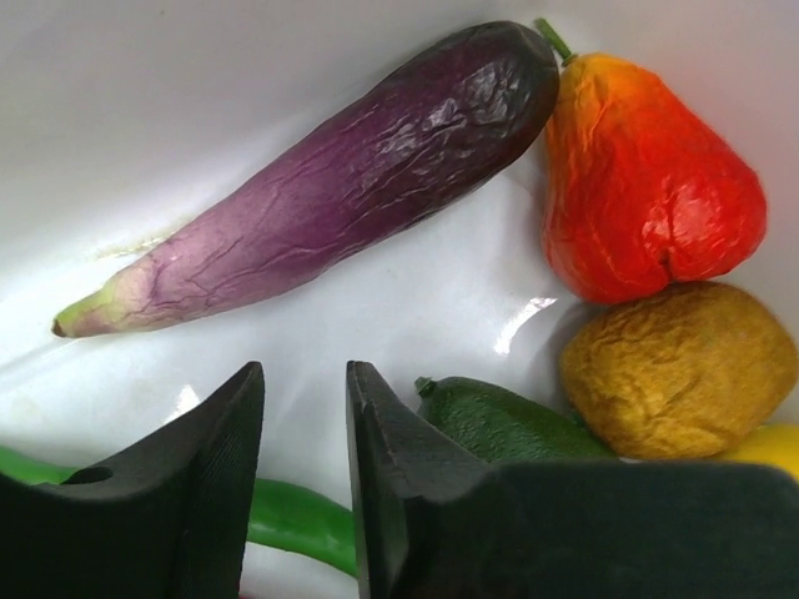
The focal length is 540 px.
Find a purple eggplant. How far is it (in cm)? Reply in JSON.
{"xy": [448, 119], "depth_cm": 15.0}
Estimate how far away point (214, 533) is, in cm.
8.0
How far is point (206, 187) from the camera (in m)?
0.179
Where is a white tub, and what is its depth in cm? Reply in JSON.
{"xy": [26, 130], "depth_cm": 17.4}
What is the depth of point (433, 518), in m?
0.044
